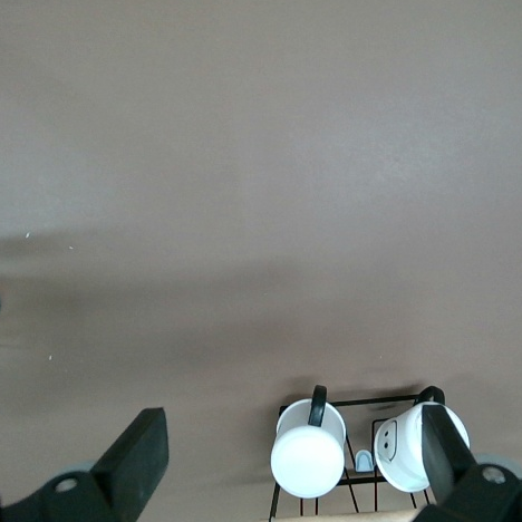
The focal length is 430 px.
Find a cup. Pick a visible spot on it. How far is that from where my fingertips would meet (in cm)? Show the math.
Where the fingertips would meet: pixel (295, 413), depth ≈ 16.4 cm
Cup: pixel (307, 452), depth ≈ 50.1 cm
Forward = object depth − fingertip depth = 50.1 − 16.4 = 33.7 cm
Right of the fingertips ≈ -0.9 cm
Down from the fingertips ≈ 16.9 cm
Total distance = √(forward² + right² + down²) = √(33.7² + (-0.9)² + 16.9²) = 37.7 cm
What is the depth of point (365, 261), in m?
0.62
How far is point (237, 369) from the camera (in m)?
0.65
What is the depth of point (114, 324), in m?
0.64
